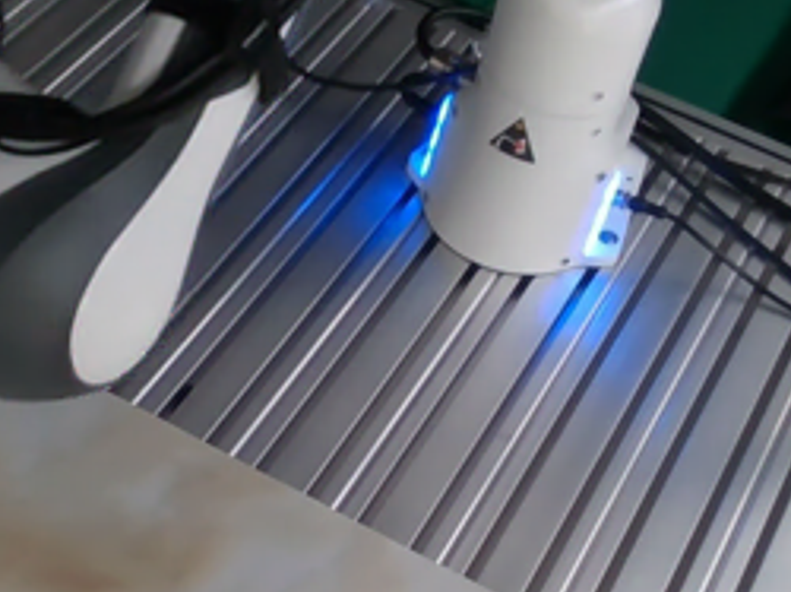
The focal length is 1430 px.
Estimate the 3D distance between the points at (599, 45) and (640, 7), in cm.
3.6
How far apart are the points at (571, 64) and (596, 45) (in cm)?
2.2
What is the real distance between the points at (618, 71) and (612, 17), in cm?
4.9
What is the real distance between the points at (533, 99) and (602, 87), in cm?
4.9
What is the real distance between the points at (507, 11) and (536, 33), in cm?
3.0
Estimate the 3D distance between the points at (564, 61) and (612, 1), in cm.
5.0
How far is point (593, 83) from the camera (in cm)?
99.9
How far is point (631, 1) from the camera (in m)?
0.96
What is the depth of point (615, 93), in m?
1.02
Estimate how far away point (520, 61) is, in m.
1.00
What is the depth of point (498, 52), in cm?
101.8
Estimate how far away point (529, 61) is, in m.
1.00
